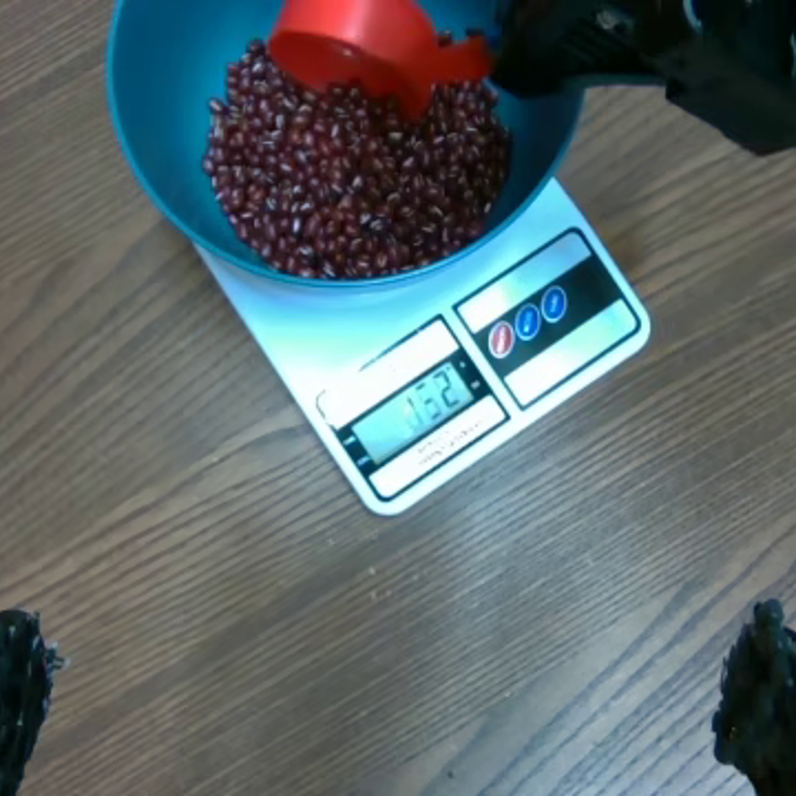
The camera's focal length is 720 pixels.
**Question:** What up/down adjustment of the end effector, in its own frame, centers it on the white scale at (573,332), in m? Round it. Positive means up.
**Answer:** -0.04

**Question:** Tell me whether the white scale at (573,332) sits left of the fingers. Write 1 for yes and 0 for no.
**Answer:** 0

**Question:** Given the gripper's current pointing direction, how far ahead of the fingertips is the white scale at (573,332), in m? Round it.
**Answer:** 0.23

